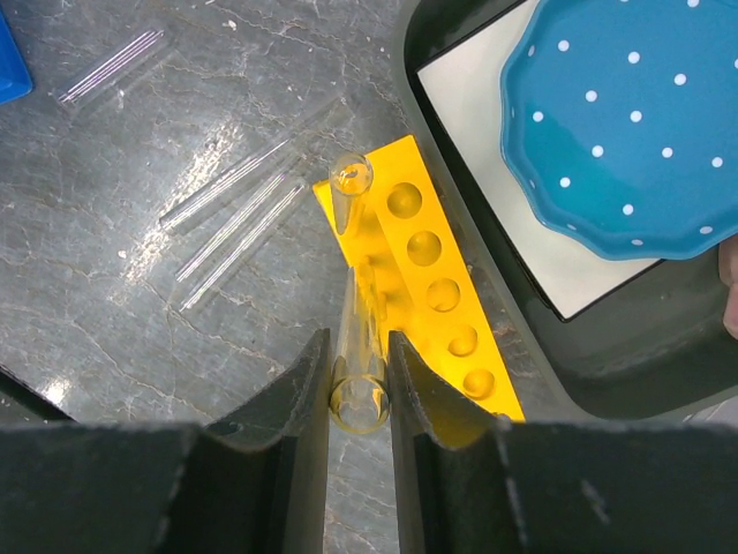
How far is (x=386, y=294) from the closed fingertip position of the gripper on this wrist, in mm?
153

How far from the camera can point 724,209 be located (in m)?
0.299

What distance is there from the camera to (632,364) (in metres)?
0.373

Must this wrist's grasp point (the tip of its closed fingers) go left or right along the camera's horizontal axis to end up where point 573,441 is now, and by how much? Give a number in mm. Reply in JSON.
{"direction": "right", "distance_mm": 17}

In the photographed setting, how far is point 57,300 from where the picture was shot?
0.380 m

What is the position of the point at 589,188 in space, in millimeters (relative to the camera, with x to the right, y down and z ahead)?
(154, -61, 309)

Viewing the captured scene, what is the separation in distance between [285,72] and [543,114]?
19.5 centimetres

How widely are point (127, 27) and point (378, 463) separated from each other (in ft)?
1.352

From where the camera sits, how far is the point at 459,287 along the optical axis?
28.2 centimetres

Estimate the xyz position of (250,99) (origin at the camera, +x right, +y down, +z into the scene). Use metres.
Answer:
(-0.091, -0.140, 0.353)

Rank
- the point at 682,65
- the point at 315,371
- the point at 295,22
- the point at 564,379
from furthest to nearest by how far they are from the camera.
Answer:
the point at 564,379 → the point at 295,22 → the point at 682,65 → the point at 315,371

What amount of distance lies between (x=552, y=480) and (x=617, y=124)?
33.6cm

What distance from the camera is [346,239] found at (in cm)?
29.9

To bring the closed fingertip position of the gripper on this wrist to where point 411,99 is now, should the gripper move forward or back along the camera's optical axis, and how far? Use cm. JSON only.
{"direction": "forward", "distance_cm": 14.2}

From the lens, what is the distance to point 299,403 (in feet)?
0.286

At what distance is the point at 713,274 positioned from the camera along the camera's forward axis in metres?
0.366

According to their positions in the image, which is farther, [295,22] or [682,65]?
[295,22]

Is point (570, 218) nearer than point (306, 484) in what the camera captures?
No

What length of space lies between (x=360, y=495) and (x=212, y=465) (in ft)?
1.320

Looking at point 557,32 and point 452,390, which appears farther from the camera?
point 557,32

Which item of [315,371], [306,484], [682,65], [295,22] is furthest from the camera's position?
[295,22]

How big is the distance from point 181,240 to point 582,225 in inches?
12.11

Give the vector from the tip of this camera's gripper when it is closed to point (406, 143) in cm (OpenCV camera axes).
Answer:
(2.6, -10.1, 12.1)

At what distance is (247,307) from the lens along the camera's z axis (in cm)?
37.9

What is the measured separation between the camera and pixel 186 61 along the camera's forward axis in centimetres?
34.9

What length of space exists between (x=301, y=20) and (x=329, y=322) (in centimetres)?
23.9

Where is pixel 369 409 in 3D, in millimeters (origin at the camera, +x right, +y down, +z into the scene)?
(1, 37, 129)
